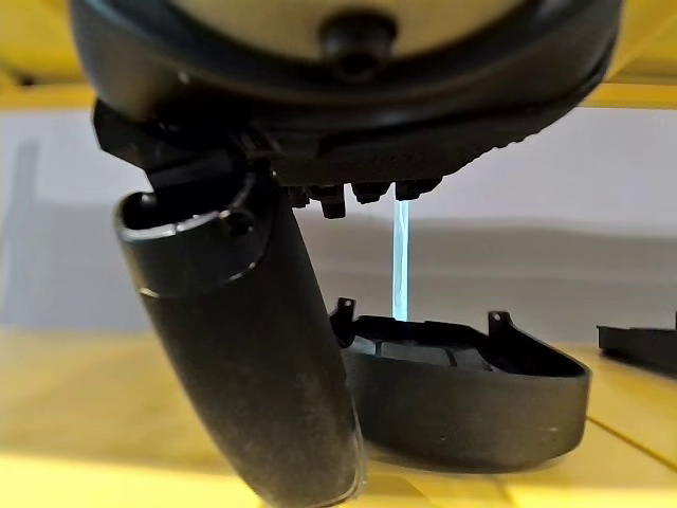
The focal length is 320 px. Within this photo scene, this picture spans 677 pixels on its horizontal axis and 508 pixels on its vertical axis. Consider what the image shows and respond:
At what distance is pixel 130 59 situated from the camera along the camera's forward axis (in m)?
0.05

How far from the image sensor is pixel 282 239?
0.197 feet

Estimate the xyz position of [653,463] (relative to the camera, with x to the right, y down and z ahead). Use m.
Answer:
(0.134, 0.084, 0.132)

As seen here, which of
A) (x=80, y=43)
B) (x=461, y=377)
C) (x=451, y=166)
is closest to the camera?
(x=80, y=43)

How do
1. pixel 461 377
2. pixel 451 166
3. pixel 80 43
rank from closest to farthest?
pixel 80 43
pixel 451 166
pixel 461 377

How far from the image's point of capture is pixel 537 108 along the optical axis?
0.183ft

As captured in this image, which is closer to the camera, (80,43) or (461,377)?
(80,43)

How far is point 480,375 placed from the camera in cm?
11.4

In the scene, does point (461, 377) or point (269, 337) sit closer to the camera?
point (269, 337)

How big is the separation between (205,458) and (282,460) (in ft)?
0.26

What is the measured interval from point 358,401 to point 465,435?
1.65 inches

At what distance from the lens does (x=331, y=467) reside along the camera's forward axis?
79 mm

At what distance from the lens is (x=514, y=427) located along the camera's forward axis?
0.396 ft

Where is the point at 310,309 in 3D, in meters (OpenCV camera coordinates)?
(-0.006, 0.010, 0.069)

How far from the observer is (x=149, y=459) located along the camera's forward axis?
0.425ft

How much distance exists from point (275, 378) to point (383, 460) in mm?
90

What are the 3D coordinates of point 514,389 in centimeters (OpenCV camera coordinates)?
(6.5, 4.6, 11.8)

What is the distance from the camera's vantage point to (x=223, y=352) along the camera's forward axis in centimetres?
6.1

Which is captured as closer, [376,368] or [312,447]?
[312,447]

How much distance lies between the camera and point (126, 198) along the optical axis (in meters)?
0.06

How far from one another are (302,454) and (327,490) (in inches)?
0.65

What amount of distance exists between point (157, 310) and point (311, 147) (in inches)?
1.66
